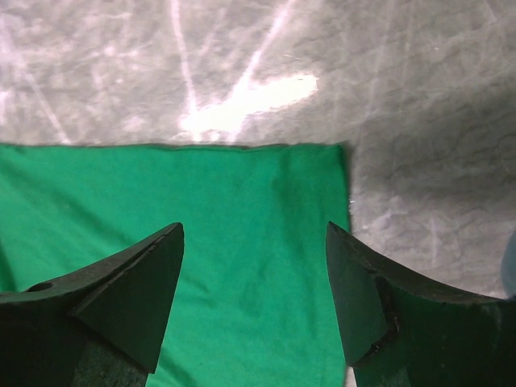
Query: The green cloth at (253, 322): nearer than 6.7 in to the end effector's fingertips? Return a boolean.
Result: True
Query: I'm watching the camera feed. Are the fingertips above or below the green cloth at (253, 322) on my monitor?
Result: Above
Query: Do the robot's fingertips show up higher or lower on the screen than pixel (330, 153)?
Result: Lower
